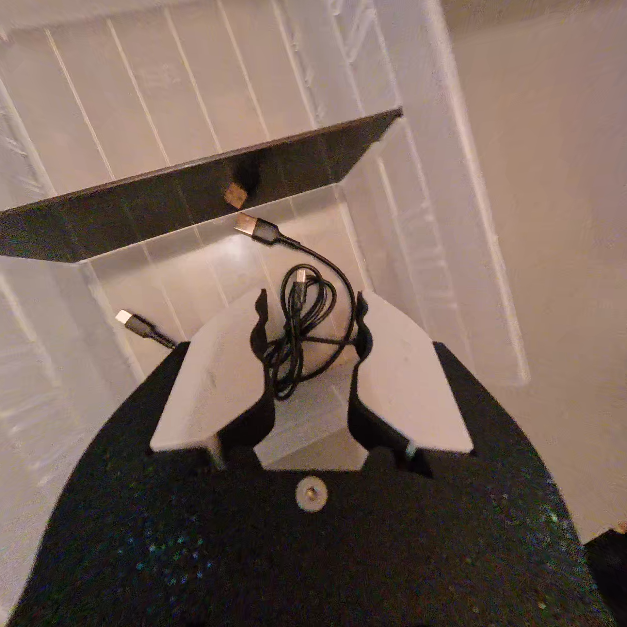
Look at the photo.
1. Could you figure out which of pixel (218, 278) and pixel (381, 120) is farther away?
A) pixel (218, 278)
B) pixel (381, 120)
A)
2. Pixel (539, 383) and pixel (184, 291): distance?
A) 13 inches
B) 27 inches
A)
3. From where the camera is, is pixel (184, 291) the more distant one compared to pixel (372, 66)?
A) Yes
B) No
A)
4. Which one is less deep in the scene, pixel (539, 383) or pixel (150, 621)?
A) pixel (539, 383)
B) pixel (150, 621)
B)
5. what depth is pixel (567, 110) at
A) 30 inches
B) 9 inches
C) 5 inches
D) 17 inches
B)
